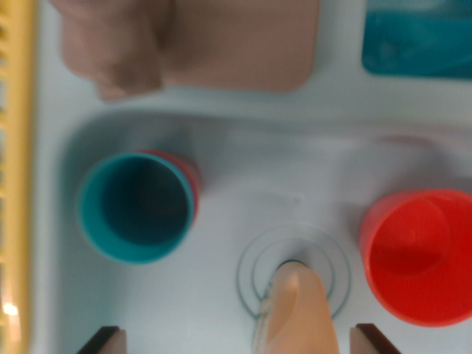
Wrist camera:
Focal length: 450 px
Input: Range to the cup @ <138, 199>? Roughly is fine.
Output: 0.22 m.
Input: Give the depth of the yellow rack @ <17, 12> relative to the camera. Roughly is fine.
Output: 0.15 m.
Input: To grasp the cup @ <138, 199>, what opening width is needed? Roughly is fine.
Output: 0.04 m.
